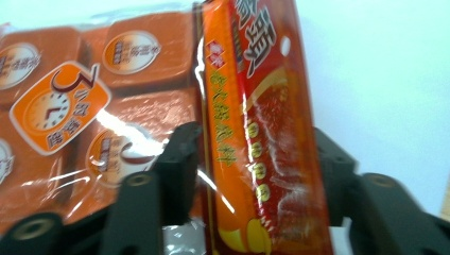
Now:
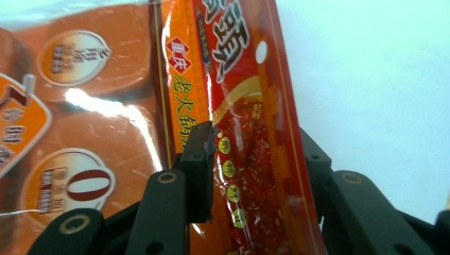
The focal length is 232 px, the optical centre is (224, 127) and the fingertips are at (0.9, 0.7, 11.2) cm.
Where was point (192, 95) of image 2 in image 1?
[226, 87]
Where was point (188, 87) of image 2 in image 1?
[222, 81]
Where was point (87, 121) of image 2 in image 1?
[139, 102]
